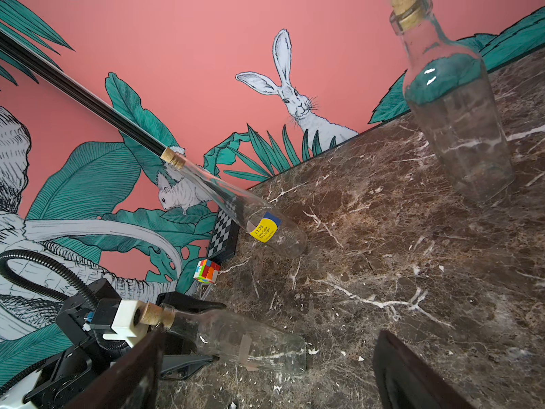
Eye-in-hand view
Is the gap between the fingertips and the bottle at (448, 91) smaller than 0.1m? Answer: No
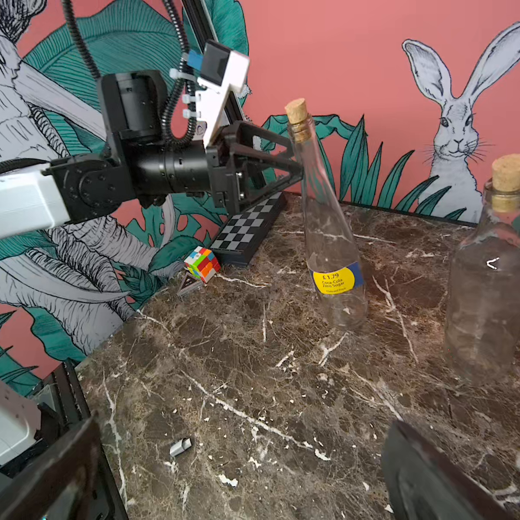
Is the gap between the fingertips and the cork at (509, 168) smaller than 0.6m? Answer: Yes
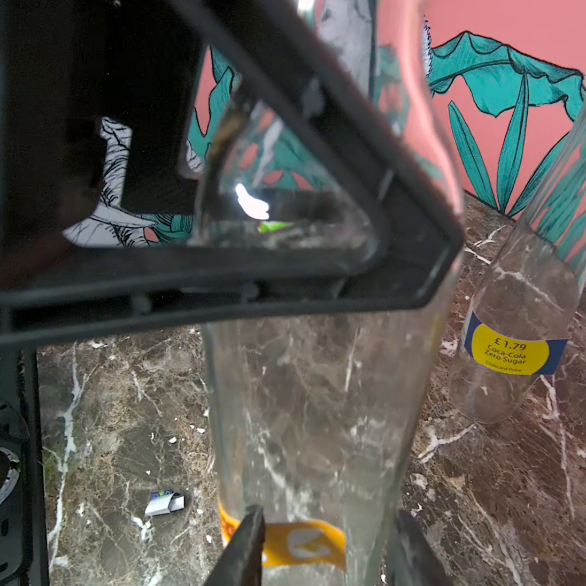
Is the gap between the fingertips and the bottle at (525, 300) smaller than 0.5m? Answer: Yes
